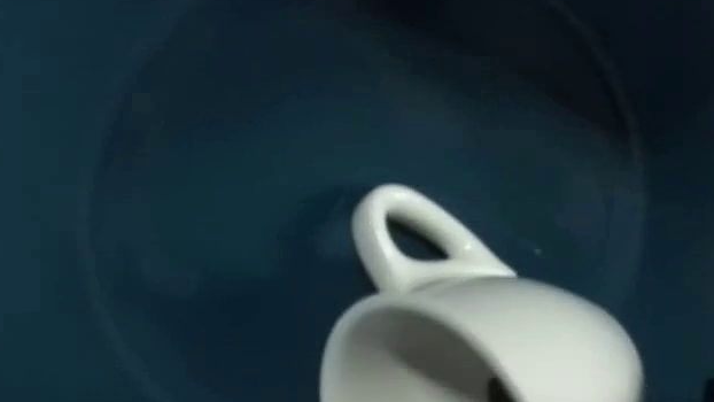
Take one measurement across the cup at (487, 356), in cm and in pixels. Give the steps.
True span ≈ 6.3 cm
Endpoints: (335, 322), (642, 391)
Span in the image = √((642 − 335)² + (391 − 322)²) = 315 px
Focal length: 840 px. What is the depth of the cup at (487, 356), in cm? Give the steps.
Depth = focal length × true span ÷ span in the image = 840 × 6.3 ÷ 315 = 16.8 cm
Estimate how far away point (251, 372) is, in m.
0.186
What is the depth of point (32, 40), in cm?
12.0
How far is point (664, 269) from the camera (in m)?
0.196
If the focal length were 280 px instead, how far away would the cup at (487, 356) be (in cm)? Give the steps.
Depth = focal length × true span ÷ span in the image = 280 × 6.3 ÷ 315 = 5.6 cm
